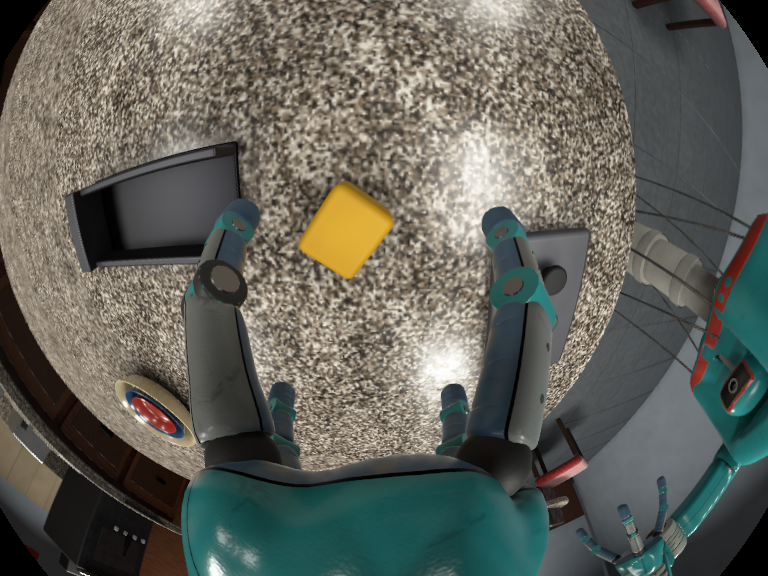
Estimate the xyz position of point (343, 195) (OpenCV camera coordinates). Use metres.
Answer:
(-0.032, -0.073, 0.200)

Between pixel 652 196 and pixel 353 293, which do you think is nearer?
pixel 353 293

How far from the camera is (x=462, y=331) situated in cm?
32.5

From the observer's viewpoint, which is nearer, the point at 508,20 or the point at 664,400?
the point at 508,20

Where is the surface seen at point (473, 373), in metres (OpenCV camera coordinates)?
(0.132, 0.126, 0.365)

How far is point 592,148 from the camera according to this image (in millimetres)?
213

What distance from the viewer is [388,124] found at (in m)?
0.21

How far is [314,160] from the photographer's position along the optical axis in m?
0.22

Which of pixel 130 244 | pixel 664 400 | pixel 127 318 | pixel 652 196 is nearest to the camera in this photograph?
pixel 130 244

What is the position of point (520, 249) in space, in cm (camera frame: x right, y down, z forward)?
(4.1, -1.1, 7.2)

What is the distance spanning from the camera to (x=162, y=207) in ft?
0.73

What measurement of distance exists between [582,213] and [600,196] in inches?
1.52

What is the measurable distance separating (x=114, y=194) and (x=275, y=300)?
27.7 cm

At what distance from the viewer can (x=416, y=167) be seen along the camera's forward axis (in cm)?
23.1

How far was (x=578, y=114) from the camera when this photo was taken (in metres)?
0.20

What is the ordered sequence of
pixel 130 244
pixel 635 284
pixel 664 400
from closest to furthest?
pixel 130 244, pixel 635 284, pixel 664 400

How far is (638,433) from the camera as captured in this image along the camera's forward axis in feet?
7.08

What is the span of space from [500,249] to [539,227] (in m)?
0.24

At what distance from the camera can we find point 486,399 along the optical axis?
0.05 m

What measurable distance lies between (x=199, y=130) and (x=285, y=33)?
0.13 metres

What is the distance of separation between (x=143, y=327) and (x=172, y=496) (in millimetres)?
3077

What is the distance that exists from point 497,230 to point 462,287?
21.6cm

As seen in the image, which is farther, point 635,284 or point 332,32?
point 635,284
